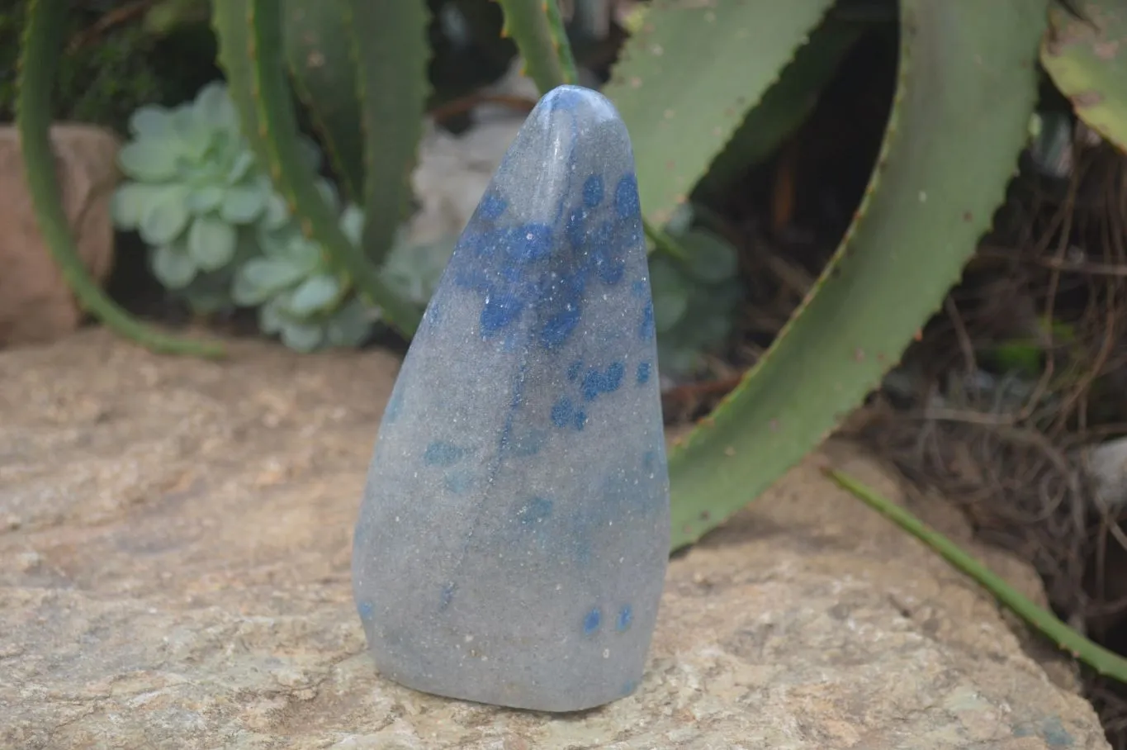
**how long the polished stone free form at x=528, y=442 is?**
Roughly 5.3 in.

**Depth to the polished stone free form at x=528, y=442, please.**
16.1 in, roughly.

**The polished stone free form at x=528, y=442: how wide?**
It's about 2.4 in across.

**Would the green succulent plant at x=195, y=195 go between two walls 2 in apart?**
no

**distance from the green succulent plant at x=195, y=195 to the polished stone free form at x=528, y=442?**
10.1 in or so.

